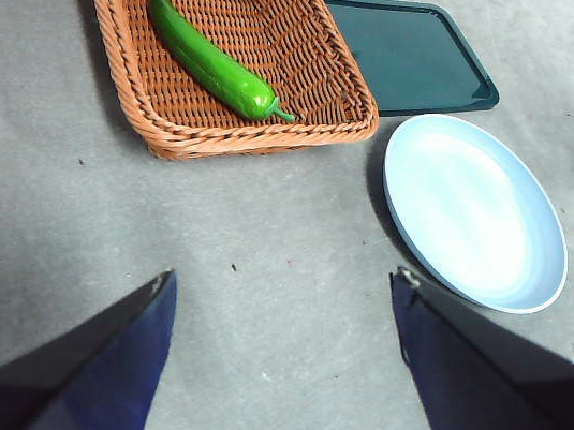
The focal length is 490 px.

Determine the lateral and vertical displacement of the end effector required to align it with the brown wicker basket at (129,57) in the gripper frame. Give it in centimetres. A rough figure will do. left: 10 / up: 4
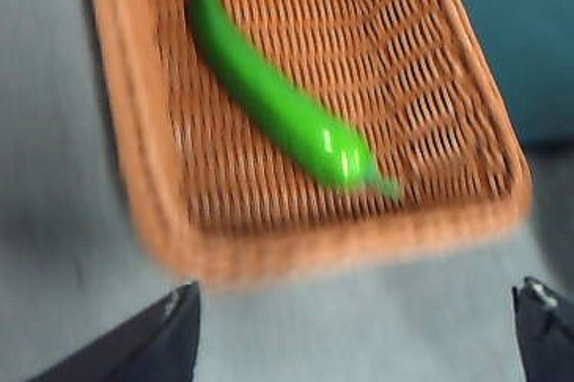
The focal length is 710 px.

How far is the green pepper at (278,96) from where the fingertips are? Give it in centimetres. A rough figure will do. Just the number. 24
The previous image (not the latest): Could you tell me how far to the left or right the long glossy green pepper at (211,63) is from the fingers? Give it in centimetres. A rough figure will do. left: 6
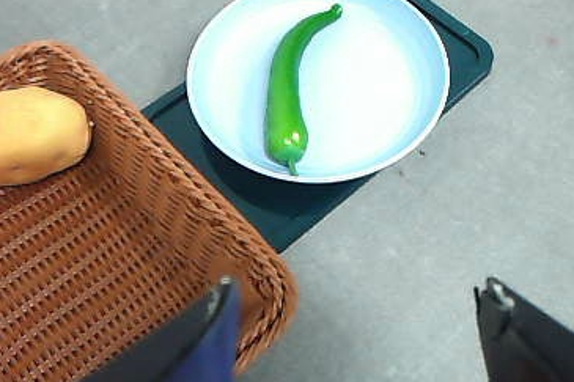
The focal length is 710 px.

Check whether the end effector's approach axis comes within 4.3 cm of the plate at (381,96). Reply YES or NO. NO.
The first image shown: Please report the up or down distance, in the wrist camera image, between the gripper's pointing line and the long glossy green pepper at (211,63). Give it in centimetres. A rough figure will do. up: 3
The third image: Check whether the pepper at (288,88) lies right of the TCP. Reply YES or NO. NO.
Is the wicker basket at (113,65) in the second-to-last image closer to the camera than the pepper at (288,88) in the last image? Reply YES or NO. YES.
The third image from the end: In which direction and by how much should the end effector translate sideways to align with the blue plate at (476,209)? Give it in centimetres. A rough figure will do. right: 18
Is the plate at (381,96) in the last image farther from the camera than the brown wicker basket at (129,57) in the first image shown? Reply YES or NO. YES.
